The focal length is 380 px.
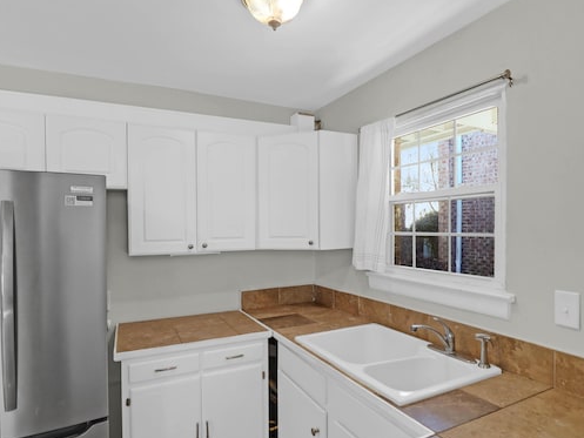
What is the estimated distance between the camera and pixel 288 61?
7.25 feet

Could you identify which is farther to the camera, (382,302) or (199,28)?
(382,302)

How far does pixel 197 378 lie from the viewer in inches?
81.5

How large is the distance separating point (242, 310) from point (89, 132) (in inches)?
60.5

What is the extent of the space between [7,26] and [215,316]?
195 cm

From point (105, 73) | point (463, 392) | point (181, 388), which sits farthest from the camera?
point (105, 73)

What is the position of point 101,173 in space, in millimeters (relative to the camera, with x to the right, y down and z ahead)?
(-1070, -257, 2190)

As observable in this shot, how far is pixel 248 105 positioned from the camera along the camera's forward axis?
2.91 meters

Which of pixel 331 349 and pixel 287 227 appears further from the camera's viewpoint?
pixel 287 227

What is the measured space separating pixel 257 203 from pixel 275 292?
0.78m

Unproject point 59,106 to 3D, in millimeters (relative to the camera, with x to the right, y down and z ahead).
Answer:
(-1366, -663, 2308)

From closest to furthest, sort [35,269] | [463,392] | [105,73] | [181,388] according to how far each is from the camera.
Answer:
[463,392] → [35,269] → [181,388] → [105,73]

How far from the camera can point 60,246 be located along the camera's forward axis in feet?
5.54

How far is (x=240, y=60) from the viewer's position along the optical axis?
7.25ft

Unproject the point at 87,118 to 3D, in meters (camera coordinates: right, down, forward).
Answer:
(-1.15, -0.57, 2.21)

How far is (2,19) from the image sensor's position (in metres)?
1.80

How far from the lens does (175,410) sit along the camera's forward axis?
202cm

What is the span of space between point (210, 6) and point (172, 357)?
173 cm

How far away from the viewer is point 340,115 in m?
2.79

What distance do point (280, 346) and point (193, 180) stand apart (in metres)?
1.15

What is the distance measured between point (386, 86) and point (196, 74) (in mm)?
1186

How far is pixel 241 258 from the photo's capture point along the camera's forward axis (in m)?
2.85
